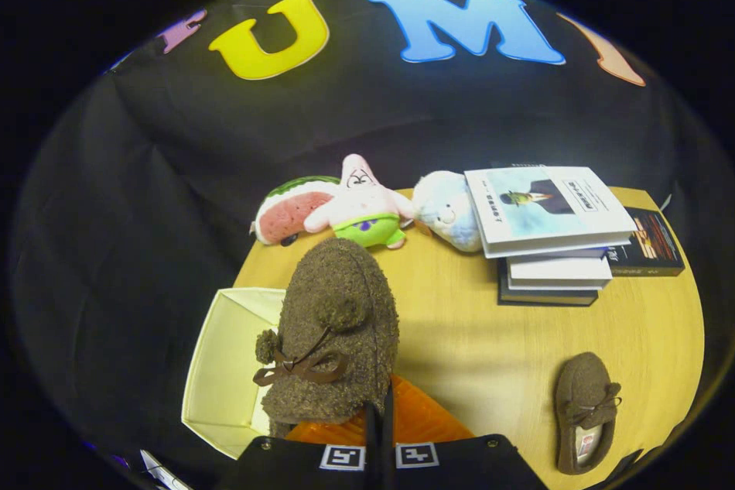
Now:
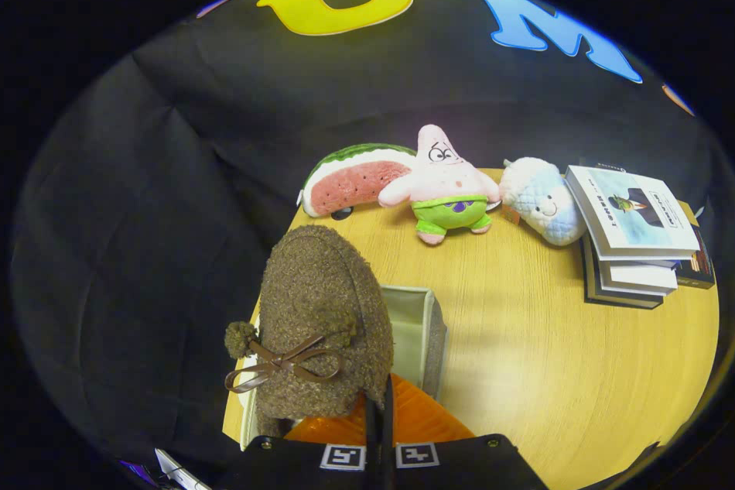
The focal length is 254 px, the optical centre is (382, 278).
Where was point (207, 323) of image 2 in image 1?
[185, 338]
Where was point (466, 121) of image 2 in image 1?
[390, 145]
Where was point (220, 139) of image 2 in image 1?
[192, 175]
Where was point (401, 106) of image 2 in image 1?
[330, 139]
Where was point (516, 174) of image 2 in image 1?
[423, 189]
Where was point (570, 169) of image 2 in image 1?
[466, 174]
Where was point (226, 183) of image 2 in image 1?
[200, 214]
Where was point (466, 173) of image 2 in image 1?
[375, 195]
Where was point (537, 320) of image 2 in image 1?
[443, 325]
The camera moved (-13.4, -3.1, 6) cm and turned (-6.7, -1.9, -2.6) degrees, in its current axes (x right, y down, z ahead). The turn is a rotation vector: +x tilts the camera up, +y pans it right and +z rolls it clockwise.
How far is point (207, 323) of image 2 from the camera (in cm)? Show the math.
Match in image 1: (185, 338)
Lens distortion: too large to triangulate
Estimated depth ~ 73.0 cm
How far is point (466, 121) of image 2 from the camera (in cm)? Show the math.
Match in image 1: (390, 145)
Lens distortion: too large to triangulate
Estimated depth ~ 42.2 cm
